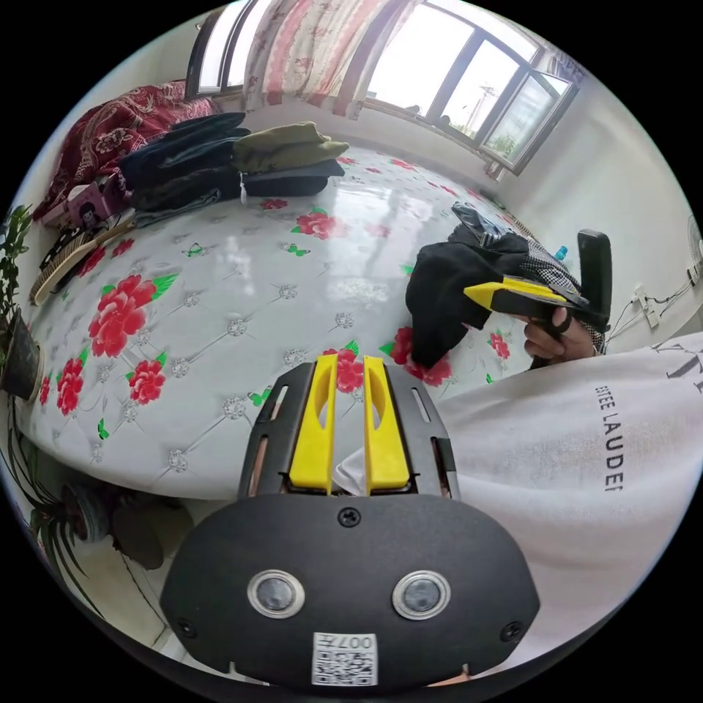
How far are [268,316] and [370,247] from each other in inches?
14.26

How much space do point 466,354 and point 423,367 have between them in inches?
5.78

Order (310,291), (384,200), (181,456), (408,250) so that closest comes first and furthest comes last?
(181,456) < (310,291) < (408,250) < (384,200)

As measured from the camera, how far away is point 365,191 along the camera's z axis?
72.7cm

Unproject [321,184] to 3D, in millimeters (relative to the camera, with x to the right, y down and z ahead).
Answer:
(-115, -602, 567)

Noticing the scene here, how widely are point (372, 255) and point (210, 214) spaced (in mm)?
528

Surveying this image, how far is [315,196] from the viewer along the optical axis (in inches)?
23.99

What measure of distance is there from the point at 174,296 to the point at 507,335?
916 mm

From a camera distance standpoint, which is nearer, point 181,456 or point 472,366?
point 181,456

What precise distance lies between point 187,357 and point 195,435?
13.8 cm

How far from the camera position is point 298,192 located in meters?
0.573

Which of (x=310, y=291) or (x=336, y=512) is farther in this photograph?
(x=310, y=291)

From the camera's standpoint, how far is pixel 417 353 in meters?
0.403

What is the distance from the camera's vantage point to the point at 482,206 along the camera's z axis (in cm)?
131.8

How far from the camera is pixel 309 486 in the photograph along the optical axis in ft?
0.199

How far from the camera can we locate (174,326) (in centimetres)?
30.8

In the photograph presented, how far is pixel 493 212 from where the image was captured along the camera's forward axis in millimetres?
1372

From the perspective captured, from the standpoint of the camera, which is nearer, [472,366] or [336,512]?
[336,512]

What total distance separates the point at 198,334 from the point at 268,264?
221mm

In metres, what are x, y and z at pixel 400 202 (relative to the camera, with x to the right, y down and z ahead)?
(0.212, -0.692, 0.762)

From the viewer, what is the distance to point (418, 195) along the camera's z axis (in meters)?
0.885

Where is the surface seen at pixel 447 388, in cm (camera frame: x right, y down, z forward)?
(19.7, 6.7, 40.7)

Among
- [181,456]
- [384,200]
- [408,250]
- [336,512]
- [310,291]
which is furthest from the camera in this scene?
[384,200]
